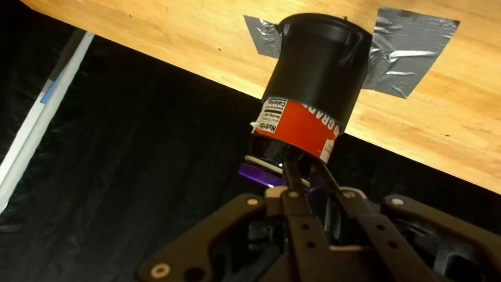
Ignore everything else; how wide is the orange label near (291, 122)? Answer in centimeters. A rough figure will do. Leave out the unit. 3
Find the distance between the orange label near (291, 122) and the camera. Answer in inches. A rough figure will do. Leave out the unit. 9
